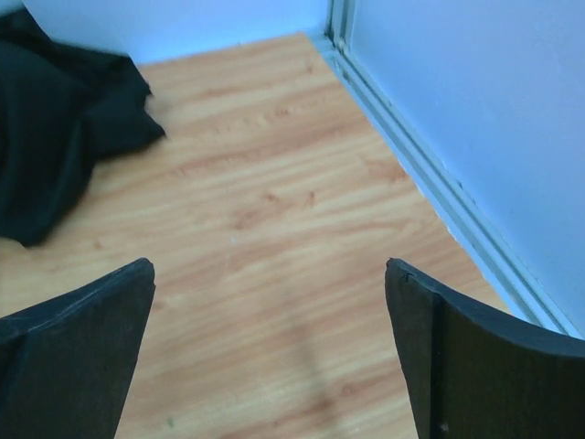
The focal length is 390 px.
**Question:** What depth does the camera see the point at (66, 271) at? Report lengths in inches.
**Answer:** 12.9 in.

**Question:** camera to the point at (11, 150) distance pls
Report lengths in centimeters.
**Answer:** 30.6 cm.

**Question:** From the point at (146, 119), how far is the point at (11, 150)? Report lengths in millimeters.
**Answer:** 125 mm.

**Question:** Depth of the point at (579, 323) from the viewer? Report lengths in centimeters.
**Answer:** 35.2 cm.

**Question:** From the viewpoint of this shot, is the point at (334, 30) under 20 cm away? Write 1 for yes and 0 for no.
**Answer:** 0

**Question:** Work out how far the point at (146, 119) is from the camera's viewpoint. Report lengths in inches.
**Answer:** 15.5 in.

